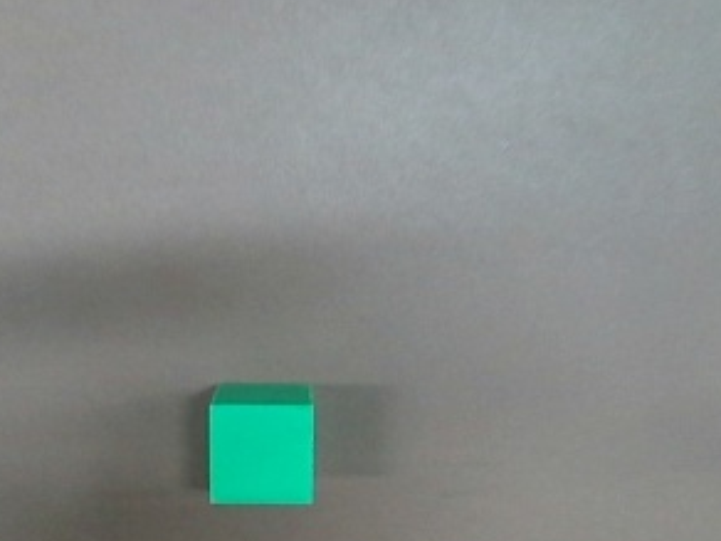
[INFO] estimated width of the small bright green solid cube near x=262, y=423: 35 millimetres
